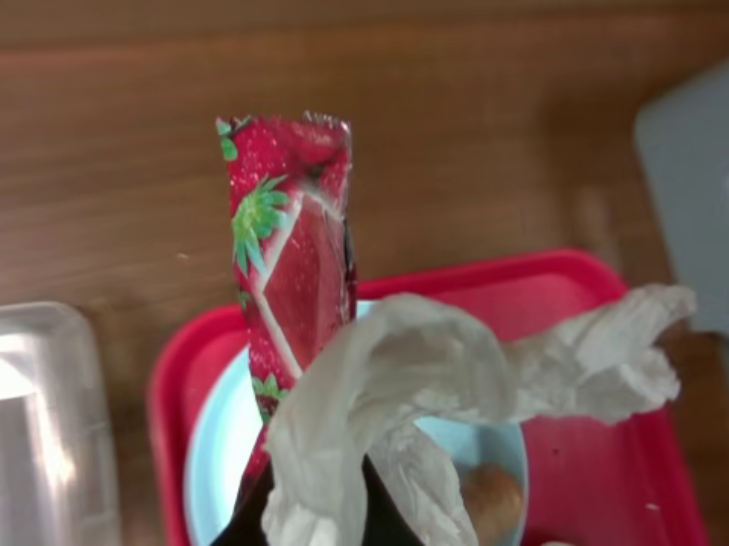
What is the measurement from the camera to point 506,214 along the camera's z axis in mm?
334

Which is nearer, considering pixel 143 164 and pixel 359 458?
pixel 359 458

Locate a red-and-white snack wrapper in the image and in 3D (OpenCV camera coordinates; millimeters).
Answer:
(292, 249), at (-13, -4, 90)

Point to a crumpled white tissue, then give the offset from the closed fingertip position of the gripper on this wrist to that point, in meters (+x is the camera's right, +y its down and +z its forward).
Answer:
(447, 372), offset (0.025, -0.014, 0.007)

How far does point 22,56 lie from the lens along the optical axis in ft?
0.917

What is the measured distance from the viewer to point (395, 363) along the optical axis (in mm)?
99

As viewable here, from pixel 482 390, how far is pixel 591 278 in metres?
0.256

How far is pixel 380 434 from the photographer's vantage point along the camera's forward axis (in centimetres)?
9.6

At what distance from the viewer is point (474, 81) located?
348mm

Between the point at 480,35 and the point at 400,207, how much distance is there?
146 millimetres

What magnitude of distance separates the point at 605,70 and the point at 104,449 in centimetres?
41.6

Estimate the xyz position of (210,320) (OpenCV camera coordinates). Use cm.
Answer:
(-8.4, 2.6, 26.3)

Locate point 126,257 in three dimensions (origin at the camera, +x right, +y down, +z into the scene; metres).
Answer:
(-0.137, -0.009, 0.273)

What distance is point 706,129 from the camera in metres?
0.321

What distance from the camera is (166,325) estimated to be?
0.271 metres

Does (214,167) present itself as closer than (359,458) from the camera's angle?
No

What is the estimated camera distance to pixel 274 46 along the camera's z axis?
319mm

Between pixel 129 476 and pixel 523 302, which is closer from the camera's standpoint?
pixel 129 476

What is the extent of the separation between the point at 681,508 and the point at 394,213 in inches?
9.81
